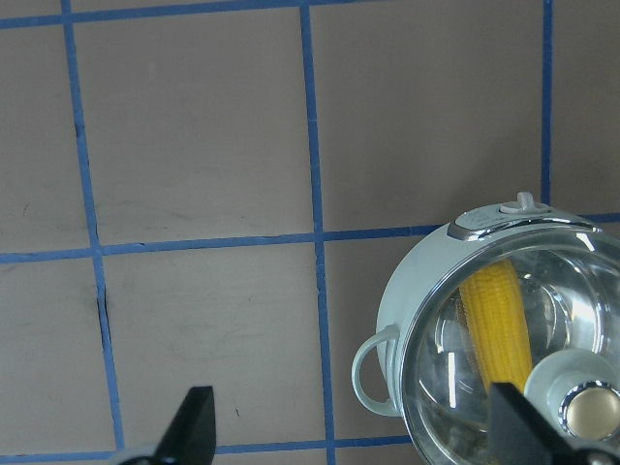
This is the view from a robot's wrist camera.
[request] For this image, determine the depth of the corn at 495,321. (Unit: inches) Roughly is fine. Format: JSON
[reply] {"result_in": 16}
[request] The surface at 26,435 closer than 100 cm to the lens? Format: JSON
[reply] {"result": true}
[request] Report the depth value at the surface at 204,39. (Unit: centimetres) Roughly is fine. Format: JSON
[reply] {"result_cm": 45}
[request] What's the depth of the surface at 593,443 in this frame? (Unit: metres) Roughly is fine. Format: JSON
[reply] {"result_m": 0.31}
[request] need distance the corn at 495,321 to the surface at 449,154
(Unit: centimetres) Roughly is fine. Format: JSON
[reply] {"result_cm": 17}
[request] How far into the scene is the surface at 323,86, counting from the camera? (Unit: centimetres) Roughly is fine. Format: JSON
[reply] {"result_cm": 46}
